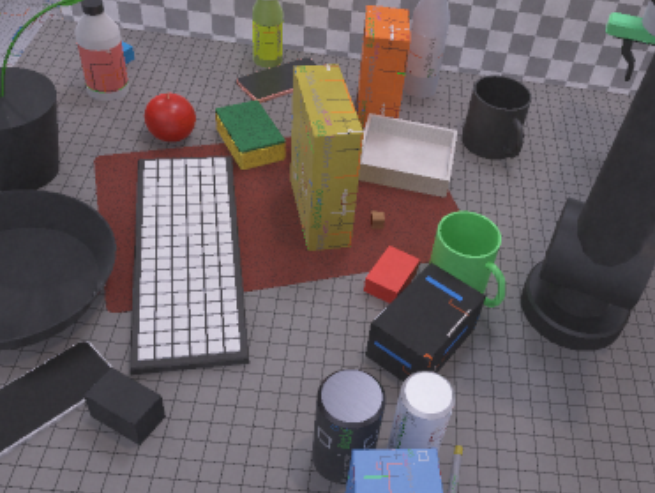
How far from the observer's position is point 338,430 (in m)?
0.678

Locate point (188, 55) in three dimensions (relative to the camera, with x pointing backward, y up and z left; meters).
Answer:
(-1.277, 0.326, 0.235)

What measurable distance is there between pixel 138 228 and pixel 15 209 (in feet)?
0.503

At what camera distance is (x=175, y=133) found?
1082 mm

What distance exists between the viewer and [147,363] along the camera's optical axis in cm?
83.2

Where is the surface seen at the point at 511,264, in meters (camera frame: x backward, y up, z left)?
(-0.986, -0.024, -0.255)

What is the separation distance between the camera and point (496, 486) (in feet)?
2.500

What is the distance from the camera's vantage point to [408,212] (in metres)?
1.043

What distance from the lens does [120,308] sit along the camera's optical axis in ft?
2.953

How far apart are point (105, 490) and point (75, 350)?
173 mm

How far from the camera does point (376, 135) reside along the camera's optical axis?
1157 mm

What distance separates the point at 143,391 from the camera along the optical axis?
774 millimetres

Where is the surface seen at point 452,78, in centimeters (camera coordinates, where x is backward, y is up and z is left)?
(-128.9, 30.0, -22.5)

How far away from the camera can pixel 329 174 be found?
0.885 m

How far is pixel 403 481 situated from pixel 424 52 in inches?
29.93

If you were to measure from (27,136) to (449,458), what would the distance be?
2.126ft
